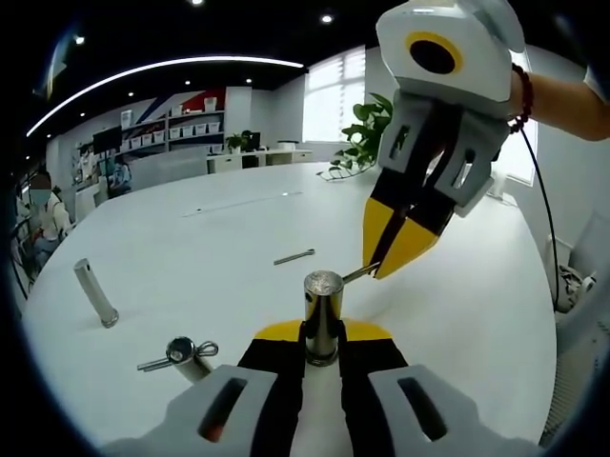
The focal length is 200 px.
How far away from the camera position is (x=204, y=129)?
3.908 metres

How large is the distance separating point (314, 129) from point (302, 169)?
3.321 m

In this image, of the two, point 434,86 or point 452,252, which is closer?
point 434,86

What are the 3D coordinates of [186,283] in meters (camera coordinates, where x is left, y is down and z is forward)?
(0.137, 0.053, 0.173)

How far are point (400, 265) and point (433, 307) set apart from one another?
0.090 metres

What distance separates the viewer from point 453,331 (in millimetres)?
127

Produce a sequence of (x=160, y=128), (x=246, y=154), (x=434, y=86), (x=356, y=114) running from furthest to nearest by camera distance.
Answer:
(x=160, y=128), (x=246, y=154), (x=356, y=114), (x=434, y=86)

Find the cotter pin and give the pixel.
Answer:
[355, 274]

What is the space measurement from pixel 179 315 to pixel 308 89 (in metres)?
4.657

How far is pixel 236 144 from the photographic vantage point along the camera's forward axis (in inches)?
114.11

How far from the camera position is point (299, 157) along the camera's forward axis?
316.8 cm

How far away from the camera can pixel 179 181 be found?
0.733 m

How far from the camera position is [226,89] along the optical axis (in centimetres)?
386.7

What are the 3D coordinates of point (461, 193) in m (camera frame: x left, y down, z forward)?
(-0.077, -0.021, 0.087)

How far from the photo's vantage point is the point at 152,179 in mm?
718

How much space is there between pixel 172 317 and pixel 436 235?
20.7 centimetres

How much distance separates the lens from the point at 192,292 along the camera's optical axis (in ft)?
0.531

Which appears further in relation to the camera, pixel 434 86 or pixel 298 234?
pixel 298 234
